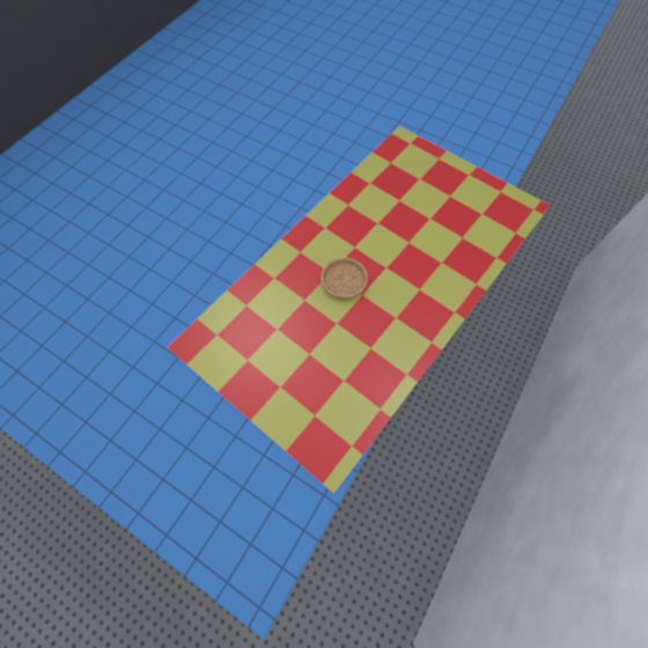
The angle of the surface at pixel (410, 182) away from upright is 90°.
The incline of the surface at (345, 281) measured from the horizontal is 0°.
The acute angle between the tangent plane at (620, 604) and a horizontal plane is 90°.
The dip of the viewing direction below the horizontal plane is 65°.
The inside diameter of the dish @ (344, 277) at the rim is 6.1cm.
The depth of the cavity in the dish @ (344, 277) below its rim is 0.8cm.
